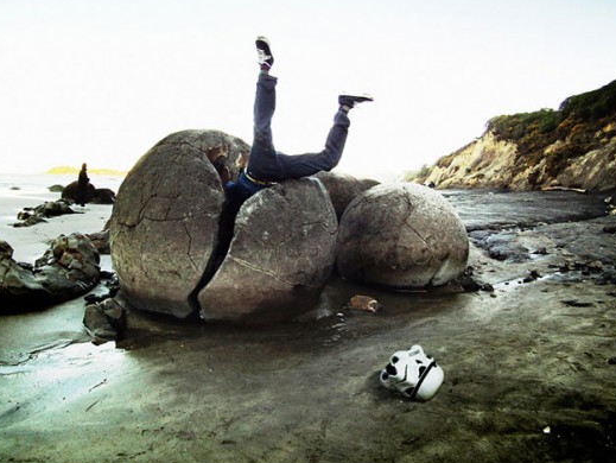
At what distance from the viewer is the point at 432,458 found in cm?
196

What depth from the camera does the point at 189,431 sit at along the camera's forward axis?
217 cm

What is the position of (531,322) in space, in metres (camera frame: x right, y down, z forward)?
(1.89, 0.76, 3.67)

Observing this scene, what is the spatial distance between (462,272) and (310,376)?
120 inches

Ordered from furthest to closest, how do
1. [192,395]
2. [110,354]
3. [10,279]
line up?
[10,279]
[110,354]
[192,395]

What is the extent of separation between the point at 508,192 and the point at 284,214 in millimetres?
15313

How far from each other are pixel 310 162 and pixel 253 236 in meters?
1.05

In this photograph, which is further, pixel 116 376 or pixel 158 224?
pixel 158 224

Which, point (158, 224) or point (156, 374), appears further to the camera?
point (158, 224)

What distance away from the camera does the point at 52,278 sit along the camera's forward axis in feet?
14.9

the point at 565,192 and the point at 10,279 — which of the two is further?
the point at 565,192

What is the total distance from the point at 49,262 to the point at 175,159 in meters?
2.76

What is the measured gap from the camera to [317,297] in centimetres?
423

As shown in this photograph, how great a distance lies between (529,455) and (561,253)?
4.99m

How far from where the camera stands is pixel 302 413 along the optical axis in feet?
7.77

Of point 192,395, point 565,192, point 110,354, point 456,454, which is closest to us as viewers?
point 456,454

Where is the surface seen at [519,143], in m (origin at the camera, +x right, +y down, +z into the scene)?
(10.70, -4.60, 20.94)

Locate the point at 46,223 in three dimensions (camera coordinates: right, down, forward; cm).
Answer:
(-654, -18, 920)

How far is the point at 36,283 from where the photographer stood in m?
4.31

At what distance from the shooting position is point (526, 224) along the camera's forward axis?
868cm

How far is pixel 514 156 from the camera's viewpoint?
20.5 m

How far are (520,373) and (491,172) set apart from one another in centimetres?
2019

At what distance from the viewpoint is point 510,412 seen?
2.28m
